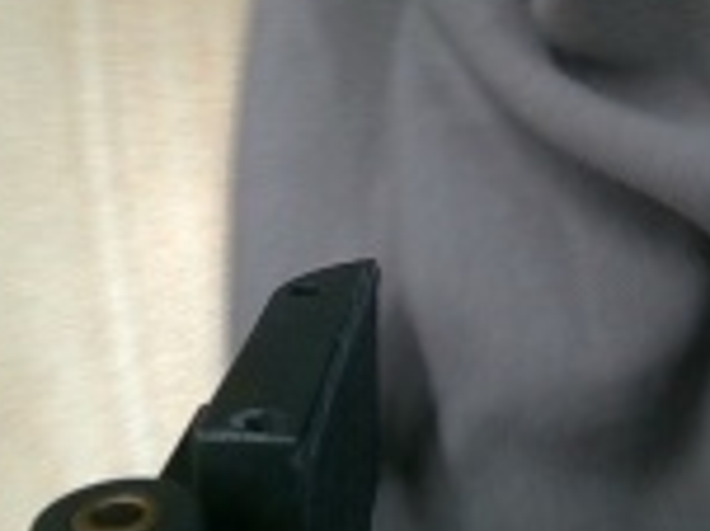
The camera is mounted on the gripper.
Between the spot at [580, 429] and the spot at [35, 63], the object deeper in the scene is the spot at [35, 63].
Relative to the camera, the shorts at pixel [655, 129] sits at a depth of 9 centimeters.
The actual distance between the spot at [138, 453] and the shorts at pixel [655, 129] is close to 7 centimeters.
